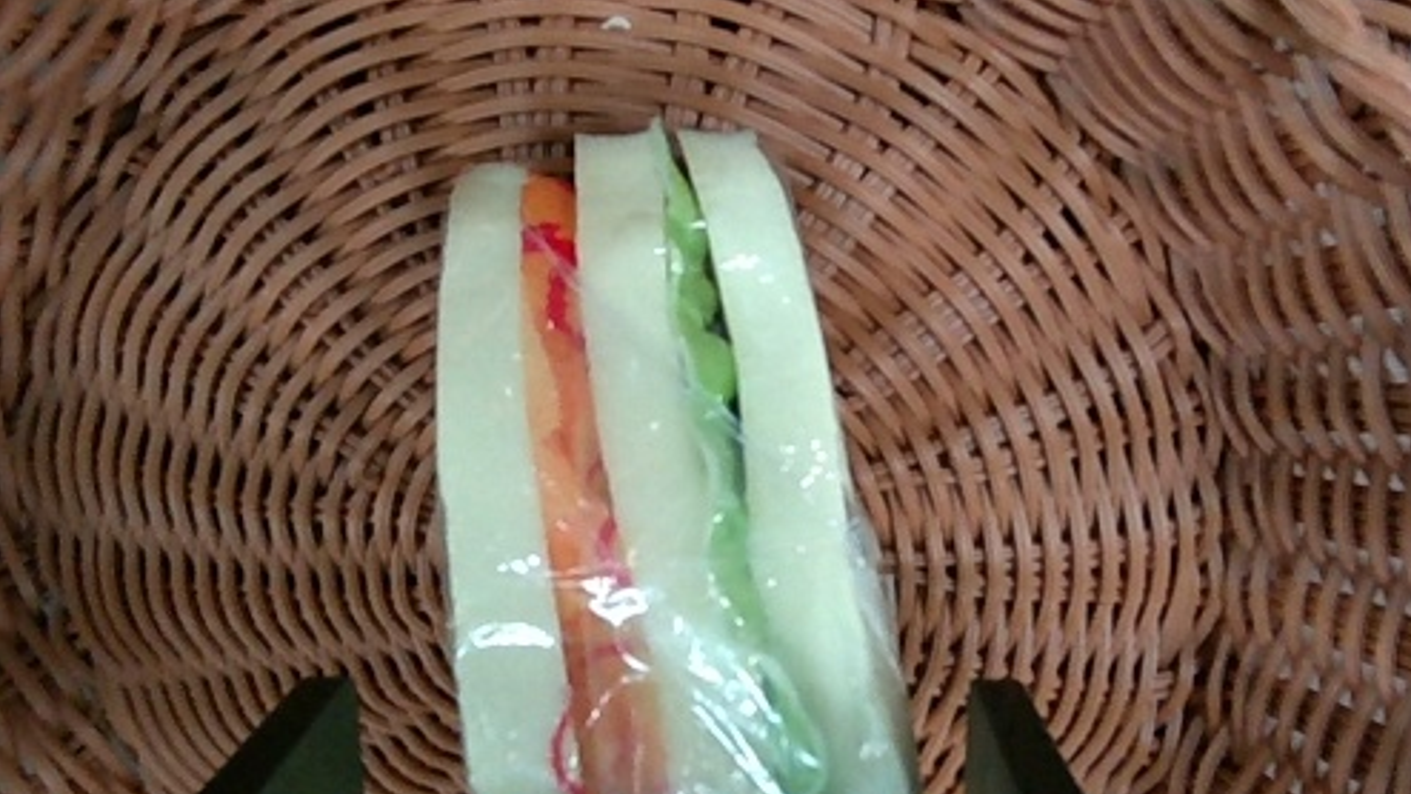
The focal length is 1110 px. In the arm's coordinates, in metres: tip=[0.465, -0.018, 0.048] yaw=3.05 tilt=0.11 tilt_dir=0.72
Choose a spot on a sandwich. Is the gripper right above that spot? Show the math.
Sandwich: pixel (661, 592)
Spot straight below the gripper: (671, 703)
Error right in the picture: about 0.004 m
Error up in the picture: about 0.034 m
Picture right, in the arm's axes = (cos(yaw), sin(yaw)) = (cos(3.05), sin(3.05)) = (-0.996, 0.091)
Picture up, in the arm's axes = (-sin(yaw), cos(yaw)) = (-0.091, -0.996)
Move = error right * picture right + error up * picture up = 0.004 * (-0.996, 0.091) + 0.034 * (-0.091, -0.996) = (-0.007, -0.034) m
Goal = tip + move = (0.465, -0.018) + (-0.007, -0.034) = (0.458, -0.052) m
Distance to move = sqrt((-0.007)^2 + (-0.034)^2) = 0.035 m
Lined up (within 0.02 m)? 0.035 >= 0.02, so no
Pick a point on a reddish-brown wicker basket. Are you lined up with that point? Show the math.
Reddish-brown wicker basket: pixel (1203, 221)
Spot straight below the gripper: (671, 703)
Error right in the picture: about 0.079 m
Error up in the picture: about 0.068 m
Picture right, in the arm's axes = (cos(yaw), sin(yaw)) = (cos(3.05), sin(3.05)) = (-0.996, 0.091)
Picture up, in the arm's axes = (-sin(yaw), cos(yaw)) = (-0.091, -0.996)
Move = error right * picture right + error up * picture up = 0.079 * (-0.996, 0.091) + 0.068 * (-0.091, -0.996) = (-0.085, -0.061) m
Goal = tip + move = (0.465, -0.018) + (-0.085, -0.061) = (0.380, -0.079) m
Distance to move = sqrt((-0.085)^2 + (-0.061)^2) = 0.105 m
Lined up (within 0.02 m)? 0.105 >= 0.02, so no
